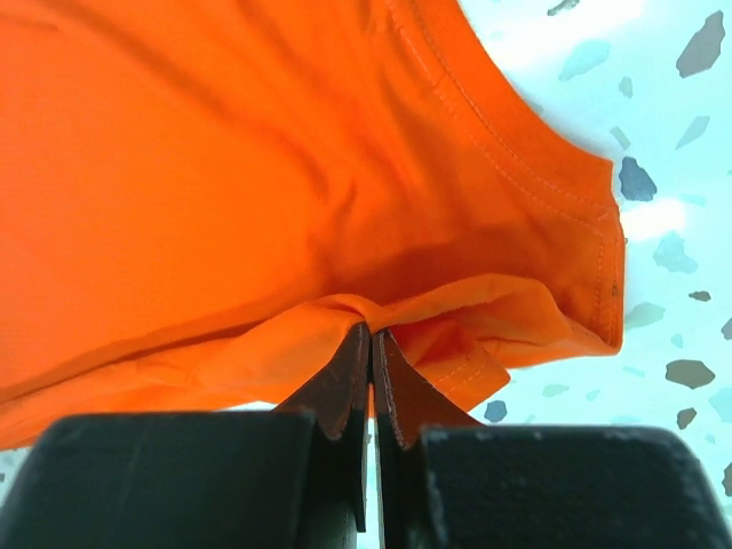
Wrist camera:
[request] Say whether the spot at (x=562, y=259) sits closer to the lens than the spot at (x=172, y=355) does. (Y/N)
[reply] Y
[request] Measure the straight-line distance from the spot at (x=438, y=308) to the spot at (x=172, y=355). Use millimetres.
[reply] They're about 202 mm apart.
[request] distance between the spot at (x=438, y=157) and the spot at (x=562, y=259)? Use millimetres.
[reply] Roughly 73 mm.
[request] What distance separates the spot at (x=438, y=157) from the camera? Use millimetres.
[reply] I'd estimate 206 mm.
[request] Not the pixel distance, the real one: how far is the spot at (x=588, y=337) from the spot at (x=612, y=97)? Use millimetres.
[reply] 106 mm or so.
[request] Estimate the camera's range to the spot at (x=563, y=110). Use millimetres.
[reply] That's 190 mm.
[request] Can you tell how far the spot at (x=438, y=308) is from the camera? Use millimetres.
[reply] 184 mm from the camera.
[request] Camera-to-spot at (x=612, y=97) range? Use millimetres.
[reply] Roughly 184 mm.
